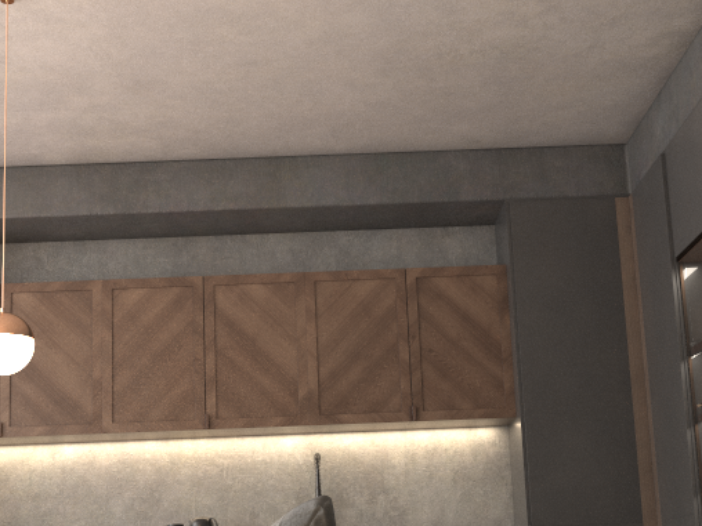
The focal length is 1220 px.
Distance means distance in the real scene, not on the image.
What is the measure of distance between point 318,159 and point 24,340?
106 inches

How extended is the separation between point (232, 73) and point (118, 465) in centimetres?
245

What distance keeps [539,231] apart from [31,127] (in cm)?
276

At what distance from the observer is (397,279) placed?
6830 mm

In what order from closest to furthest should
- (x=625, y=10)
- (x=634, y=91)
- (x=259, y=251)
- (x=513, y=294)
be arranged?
(x=625, y=10)
(x=634, y=91)
(x=513, y=294)
(x=259, y=251)

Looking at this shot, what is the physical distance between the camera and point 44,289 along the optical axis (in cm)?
680

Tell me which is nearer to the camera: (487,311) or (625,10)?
(625,10)

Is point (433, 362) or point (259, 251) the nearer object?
point (433, 362)

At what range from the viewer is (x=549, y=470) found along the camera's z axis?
6401 millimetres

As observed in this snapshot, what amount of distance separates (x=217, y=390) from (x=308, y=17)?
90.6 inches

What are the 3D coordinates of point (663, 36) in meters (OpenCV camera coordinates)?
(1.41, -1.02, 5.60)

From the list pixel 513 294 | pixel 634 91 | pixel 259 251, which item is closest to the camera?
pixel 634 91

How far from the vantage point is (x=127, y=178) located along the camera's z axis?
683 centimetres

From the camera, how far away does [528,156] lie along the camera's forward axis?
6.88m

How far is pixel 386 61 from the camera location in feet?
18.8

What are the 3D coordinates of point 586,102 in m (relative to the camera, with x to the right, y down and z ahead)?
(1.20, -0.81, 6.31)

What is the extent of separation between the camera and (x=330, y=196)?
6.81 meters

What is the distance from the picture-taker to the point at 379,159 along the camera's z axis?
6869 millimetres

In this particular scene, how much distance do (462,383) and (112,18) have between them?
277 cm

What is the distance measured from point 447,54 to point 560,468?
2267 millimetres

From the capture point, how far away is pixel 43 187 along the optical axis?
681 cm

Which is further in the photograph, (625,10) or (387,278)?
(387,278)

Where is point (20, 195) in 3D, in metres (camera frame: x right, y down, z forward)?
(-1.84, -0.37, 6.80)
